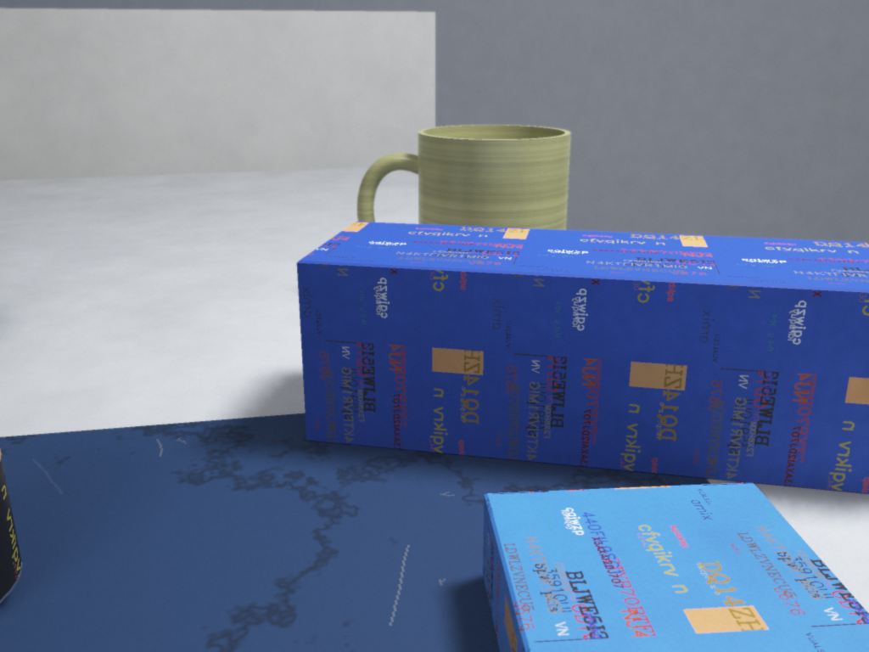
The distance between the lens and the box at [593, 350] is 28.4cm.
From the viewpoint of this photo, the spot at [372, 226] is 35.2cm away.
The spot at [603, 97] lies at roughly 283.6cm from the camera.
In this image, the depth of the spot at [566, 409] is roughly 29.3cm.
distance from the spot at [603, 97] to the spot at [566, 409] is roughly 272.3cm
